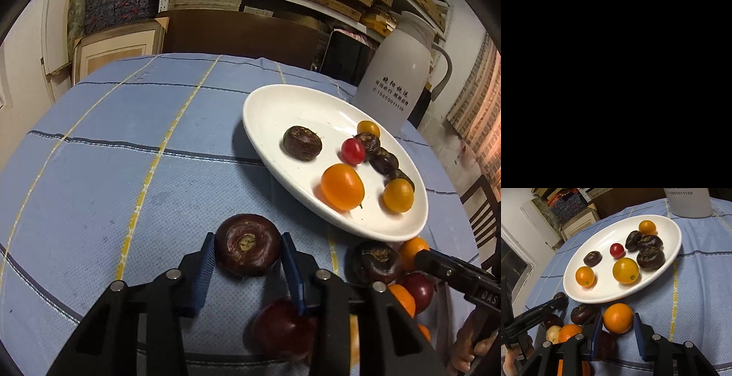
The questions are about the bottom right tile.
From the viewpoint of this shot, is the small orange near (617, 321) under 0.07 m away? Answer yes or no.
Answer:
no
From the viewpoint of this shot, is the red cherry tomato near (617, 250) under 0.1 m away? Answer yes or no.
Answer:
no
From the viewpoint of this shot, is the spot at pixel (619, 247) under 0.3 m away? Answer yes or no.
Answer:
yes
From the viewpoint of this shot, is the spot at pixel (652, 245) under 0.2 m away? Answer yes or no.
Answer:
yes
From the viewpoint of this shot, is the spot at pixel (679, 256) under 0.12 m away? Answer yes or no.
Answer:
no
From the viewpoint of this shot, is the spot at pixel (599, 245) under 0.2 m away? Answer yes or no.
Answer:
no
